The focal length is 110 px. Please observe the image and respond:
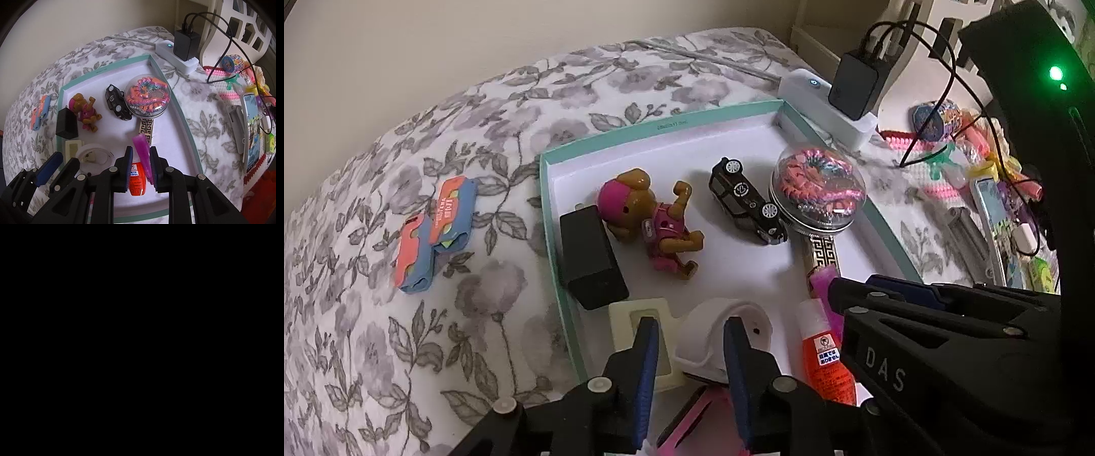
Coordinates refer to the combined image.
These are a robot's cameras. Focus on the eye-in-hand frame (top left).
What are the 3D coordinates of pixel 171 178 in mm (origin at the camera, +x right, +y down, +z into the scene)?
(23, 41, 66)

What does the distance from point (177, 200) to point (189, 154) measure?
0.411 feet

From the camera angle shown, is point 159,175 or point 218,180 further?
point 218,180

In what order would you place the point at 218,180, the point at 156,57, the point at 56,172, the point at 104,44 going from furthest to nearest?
the point at 104,44 > the point at 156,57 > the point at 56,172 > the point at 218,180

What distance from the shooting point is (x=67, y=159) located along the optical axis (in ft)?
0.46

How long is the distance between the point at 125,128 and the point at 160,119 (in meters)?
0.06

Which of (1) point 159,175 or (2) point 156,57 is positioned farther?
(2) point 156,57

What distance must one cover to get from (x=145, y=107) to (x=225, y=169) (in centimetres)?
19.0

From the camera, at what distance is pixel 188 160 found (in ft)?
0.50

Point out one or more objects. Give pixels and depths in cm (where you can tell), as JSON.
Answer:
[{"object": "black charger", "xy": [184, 45], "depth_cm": 15.2}, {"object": "black-and-gold patterned band", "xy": [147, 129]}, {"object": "white power strip", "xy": [190, 66], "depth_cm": 18.9}, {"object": "printed label", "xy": [134, 173], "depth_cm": 13.5}]

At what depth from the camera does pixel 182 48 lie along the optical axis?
0.17m

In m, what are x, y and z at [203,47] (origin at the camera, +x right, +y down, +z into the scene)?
(0.164, -0.192, 0.188)

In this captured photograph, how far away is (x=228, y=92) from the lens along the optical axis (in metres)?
0.20

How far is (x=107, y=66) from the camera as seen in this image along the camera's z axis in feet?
0.67

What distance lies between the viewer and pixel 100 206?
0.140 feet

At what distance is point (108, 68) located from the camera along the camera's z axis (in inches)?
8.21

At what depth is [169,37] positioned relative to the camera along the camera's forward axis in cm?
27.3

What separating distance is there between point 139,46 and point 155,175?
32.5cm
